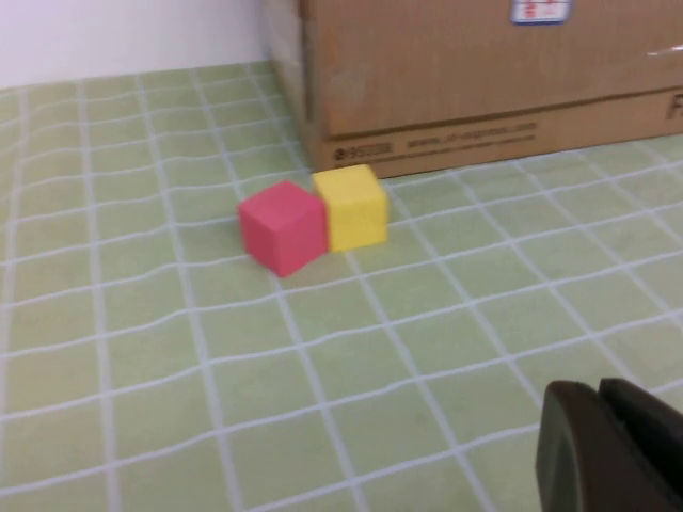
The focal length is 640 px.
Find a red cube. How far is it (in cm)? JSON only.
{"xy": [283, 221], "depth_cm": 35.8}
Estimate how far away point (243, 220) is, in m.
0.373
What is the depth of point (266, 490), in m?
0.274
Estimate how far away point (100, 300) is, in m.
0.364
